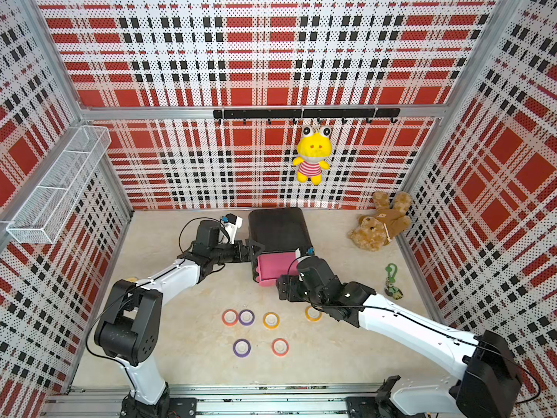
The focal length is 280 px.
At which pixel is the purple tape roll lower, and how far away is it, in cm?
(242, 347), 86.6 cm
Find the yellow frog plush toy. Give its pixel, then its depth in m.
(314, 150), 0.937 m
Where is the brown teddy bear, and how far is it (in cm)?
(371, 232), 104.2 cm
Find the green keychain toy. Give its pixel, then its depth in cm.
(392, 267), 104.7 cm
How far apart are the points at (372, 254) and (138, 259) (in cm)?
89.6
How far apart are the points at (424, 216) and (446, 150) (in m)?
0.25
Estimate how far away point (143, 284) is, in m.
0.52
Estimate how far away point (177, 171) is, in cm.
113.5
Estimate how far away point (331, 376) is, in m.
0.81
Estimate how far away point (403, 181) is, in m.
1.16
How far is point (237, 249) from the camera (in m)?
0.81
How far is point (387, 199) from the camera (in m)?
1.18
